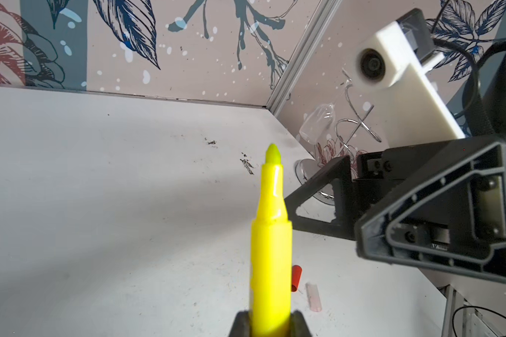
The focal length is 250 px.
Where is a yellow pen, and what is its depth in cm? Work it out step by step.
Pixel: (270, 280)
Edge pixels: (251, 275), (290, 275)
Size in pixels = 290 - 251 = 39 px
Physical size ≈ 1.3 cm
Distance from the camera = focal length × physical size / size in pixels = 250 × 1.3 / 39 = 8.3 cm
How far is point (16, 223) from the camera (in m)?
0.26
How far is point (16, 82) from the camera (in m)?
0.41
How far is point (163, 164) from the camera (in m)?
0.43
